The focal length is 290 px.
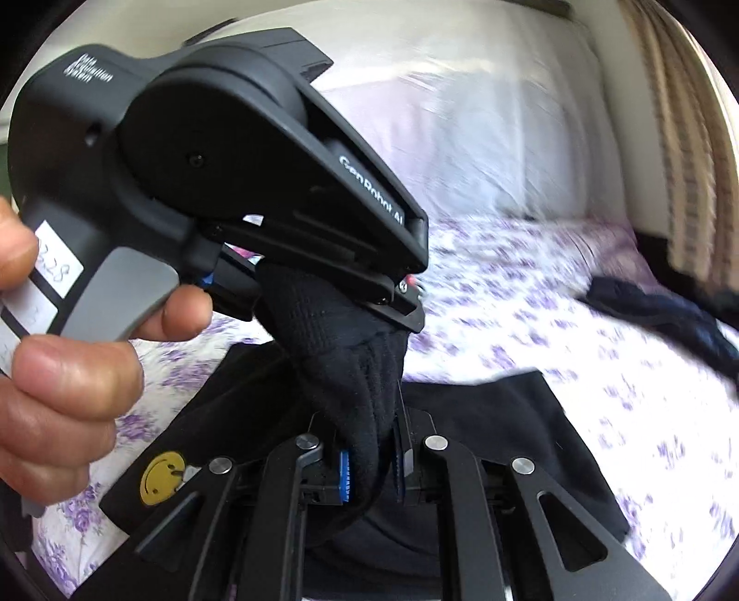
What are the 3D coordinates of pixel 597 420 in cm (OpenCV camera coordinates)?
(19.2, 9.0, 17.1)

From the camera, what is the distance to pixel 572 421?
0.178 metres

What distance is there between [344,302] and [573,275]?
714 mm

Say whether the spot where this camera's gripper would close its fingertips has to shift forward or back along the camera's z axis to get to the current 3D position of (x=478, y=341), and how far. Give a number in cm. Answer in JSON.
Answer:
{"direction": "forward", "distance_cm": 18.7}

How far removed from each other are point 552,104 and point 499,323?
868 mm

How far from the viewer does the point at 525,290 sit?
0.468 metres

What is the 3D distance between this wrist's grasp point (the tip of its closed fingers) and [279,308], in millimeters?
66

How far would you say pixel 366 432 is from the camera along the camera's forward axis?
8.0 cm

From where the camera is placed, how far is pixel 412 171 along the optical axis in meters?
0.806

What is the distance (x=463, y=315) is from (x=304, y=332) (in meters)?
0.332

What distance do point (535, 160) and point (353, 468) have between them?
0.956m

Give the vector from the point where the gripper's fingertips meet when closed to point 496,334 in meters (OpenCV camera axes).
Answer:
(0.155, -0.012, 0.199)

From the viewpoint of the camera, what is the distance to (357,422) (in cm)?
8.0

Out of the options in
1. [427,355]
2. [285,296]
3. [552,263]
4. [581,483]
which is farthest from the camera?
[552,263]

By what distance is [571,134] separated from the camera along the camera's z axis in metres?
0.628

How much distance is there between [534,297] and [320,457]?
0.478 m

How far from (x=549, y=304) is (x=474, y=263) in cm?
26.1

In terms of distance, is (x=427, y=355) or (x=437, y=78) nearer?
(x=427, y=355)

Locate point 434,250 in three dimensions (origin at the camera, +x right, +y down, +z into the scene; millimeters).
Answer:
(173, -173, 736)

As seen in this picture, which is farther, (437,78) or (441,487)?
(437,78)

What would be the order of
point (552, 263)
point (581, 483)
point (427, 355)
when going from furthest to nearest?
point (552, 263) > point (427, 355) > point (581, 483)

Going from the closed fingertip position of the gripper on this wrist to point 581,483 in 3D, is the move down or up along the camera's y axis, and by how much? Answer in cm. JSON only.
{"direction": "down", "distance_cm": 6.9}

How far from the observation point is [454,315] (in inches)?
15.06

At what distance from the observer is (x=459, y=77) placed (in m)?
0.663

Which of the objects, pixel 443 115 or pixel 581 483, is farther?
pixel 443 115

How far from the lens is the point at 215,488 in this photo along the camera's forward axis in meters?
0.053

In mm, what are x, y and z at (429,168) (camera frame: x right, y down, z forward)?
(186, -460, 795)
